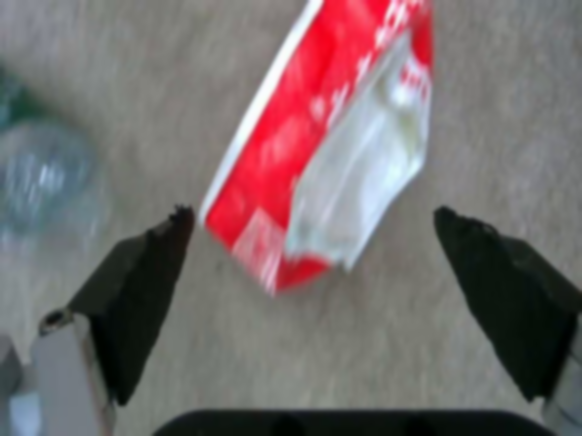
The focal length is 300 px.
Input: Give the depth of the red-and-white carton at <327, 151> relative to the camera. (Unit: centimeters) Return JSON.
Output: {"answer_cm": 14.7}
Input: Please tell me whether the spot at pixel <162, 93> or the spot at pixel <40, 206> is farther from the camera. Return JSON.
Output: {"answer": "spot at pixel <162, 93>"}
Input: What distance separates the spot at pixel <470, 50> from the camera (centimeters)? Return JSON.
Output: {"answer_cm": 18.3}
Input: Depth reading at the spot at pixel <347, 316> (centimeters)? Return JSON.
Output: {"answer_cm": 19.5}
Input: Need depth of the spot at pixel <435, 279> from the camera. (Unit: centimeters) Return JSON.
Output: {"answer_cm": 19.0}
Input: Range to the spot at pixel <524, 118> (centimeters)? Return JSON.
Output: {"answer_cm": 18.3}
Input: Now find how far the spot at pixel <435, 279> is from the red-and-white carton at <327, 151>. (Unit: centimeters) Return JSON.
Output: {"answer_cm": 10.3}
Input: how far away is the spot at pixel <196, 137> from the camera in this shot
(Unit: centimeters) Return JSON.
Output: {"answer_cm": 19.5}
